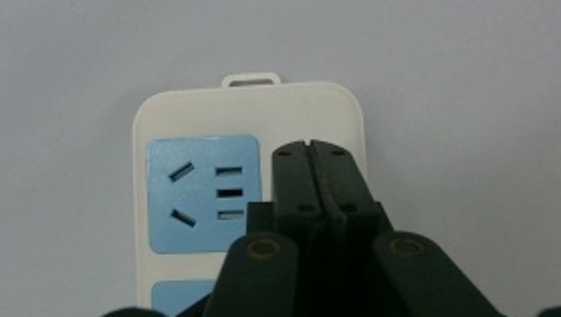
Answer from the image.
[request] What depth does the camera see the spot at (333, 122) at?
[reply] Around 13.1 cm.
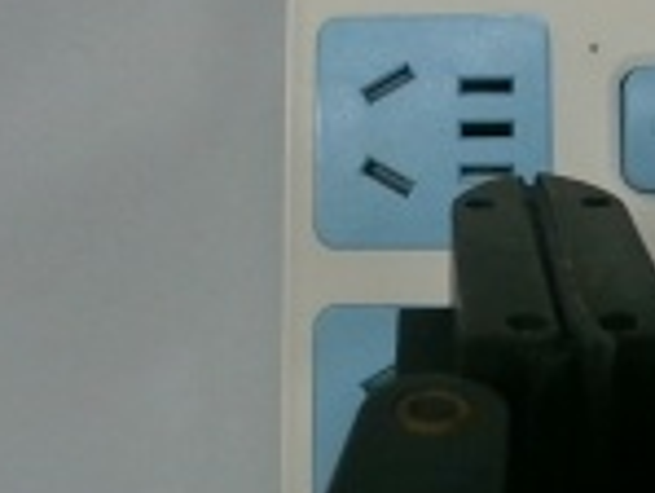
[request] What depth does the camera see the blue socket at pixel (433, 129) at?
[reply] Around 13.8 cm.
